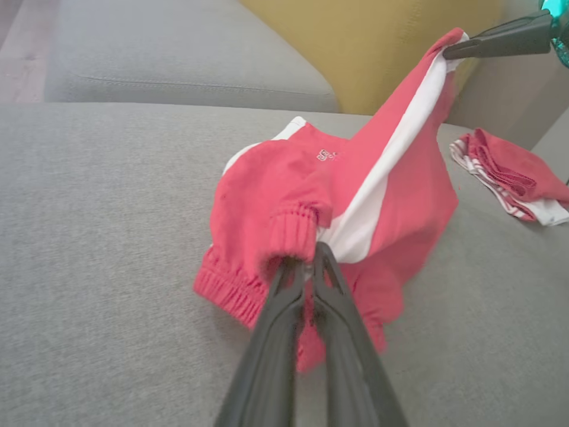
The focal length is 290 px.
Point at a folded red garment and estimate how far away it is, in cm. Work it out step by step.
Position in the image: (511, 178)
Endpoints: (470, 133), (562, 223)
Apparent span = √((562 - 470)² + (223 - 133)²) = 129 px
Physical span ≈ 18.2 cm
Depth = focal length × physical span / apparent span = 290 × 18.2 / 129 = 40.9 cm
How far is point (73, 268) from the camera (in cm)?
17.5
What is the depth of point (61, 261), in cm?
17.6
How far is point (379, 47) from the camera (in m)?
0.62
